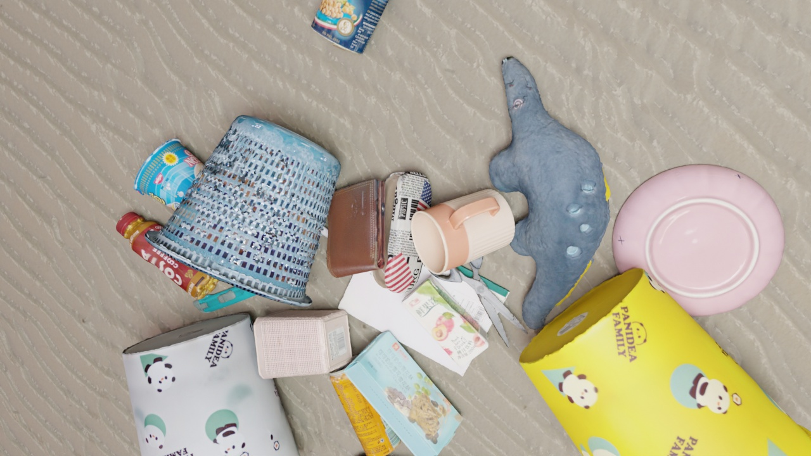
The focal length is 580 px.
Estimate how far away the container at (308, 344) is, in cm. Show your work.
Edge pixels: (255, 345), (351, 345)
Physical span ≈ 13.9 cm
Apparent span = 351 − 255 = 96 px
Distance = focal length × physical span / apparent span = 580 × 13.9 / 96 = 84.0 cm
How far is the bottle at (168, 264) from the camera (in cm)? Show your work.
Edge pixels: (123, 215), (206, 295)
Physical span ≈ 18.0 cm
Apparent span = √((206 − 123)² + (295 − 215)²) = 115 px
Distance = focal length × physical span / apparent span = 580 × 18.0 / 115 = 90.8 cm
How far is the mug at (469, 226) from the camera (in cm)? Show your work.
Edge pixels: (415, 248), (513, 214)
Physical span ≈ 12.8 cm
Apparent span = √((513 − 415)² + (248 − 214)²) = 104 px
Distance = focal length × physical span / apparent span = 580 × 12.8 / 104 = 71.4 cm
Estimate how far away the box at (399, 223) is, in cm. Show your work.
Edge pixels: (411, 170), (396, 293)
Physical span ≈ 16.3 cm
Apparent span = √((411 − 396)² + (293 − 170)²) = 124 px
Distance = focal length × physical span / apparent span = 580 × 16.3 / 124 = 76.2 cm
